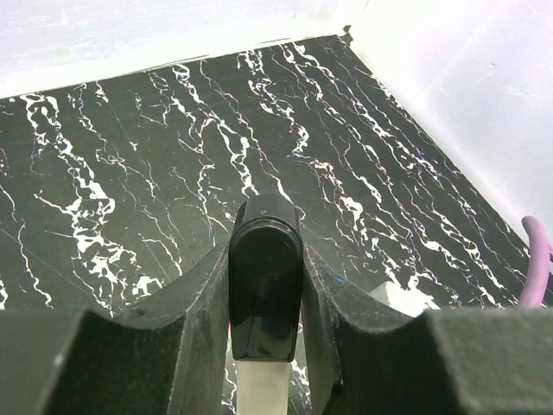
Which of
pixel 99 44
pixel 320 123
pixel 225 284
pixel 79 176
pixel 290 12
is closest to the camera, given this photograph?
pixel 225 284

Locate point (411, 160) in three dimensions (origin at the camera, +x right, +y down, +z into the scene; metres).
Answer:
(0.255, -0.090, 0.607)

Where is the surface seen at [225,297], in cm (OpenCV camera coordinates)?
(-1.5, 3.0, 11.4)

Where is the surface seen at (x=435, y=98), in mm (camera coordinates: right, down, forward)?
(325, -219, 662)

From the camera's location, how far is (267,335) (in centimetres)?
13.5

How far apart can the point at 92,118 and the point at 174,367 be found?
49.6 cm

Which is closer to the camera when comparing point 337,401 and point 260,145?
point 337,401

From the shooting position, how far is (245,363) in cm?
14.4

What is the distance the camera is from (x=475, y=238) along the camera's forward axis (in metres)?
0.560

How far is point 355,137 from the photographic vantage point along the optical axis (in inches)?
23.44

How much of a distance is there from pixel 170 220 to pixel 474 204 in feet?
1.703

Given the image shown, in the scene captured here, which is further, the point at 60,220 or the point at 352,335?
the point at 60,220

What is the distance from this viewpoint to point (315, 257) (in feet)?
0.417

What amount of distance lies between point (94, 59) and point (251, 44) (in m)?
0.281

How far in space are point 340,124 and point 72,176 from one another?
0.428 metres

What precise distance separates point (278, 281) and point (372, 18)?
77.1cm

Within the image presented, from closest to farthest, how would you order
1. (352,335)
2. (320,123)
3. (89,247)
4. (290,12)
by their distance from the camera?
(352,335)
(89,247)
(320,123)
(290,12)

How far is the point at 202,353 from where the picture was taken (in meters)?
0.081

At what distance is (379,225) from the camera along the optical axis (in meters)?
0.519

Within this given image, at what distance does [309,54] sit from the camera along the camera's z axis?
26.55 inches

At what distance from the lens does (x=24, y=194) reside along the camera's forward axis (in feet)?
1.302

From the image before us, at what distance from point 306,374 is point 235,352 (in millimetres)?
283
